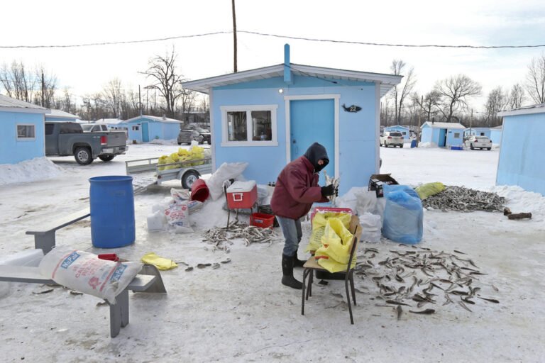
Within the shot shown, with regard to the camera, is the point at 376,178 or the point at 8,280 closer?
the point at 8,280

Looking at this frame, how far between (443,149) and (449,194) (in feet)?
86.8

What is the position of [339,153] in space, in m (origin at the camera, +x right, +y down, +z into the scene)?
(1.42, -0.59, 7.95)

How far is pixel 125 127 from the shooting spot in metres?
38.8

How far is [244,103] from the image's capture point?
8.23 metres

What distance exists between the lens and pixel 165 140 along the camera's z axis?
37188 mm

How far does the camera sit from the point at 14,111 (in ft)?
45.4

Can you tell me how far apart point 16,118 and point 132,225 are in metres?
11.4

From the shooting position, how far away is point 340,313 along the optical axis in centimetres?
373

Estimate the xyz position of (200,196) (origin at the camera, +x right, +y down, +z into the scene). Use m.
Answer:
(-1.44, 0.31, 7.51)

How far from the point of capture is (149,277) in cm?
360

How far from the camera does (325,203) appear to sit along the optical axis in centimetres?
794

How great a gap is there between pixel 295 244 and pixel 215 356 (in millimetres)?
1633

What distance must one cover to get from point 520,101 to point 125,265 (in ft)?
246

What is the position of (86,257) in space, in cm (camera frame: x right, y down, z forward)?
(-166, 68, 335)

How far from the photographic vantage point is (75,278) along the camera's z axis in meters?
3.19

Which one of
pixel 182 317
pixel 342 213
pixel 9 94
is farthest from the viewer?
pixel 9 94

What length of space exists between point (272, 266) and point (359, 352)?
2.07 metres

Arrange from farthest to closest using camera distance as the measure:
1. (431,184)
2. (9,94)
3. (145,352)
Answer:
(9,94) → (431,184) → (145,352)

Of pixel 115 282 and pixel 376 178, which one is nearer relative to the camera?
pixel 115 282

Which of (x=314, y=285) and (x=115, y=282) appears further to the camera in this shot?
(x=314, y=285)

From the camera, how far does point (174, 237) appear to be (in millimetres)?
6289

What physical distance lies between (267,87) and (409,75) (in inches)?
2620
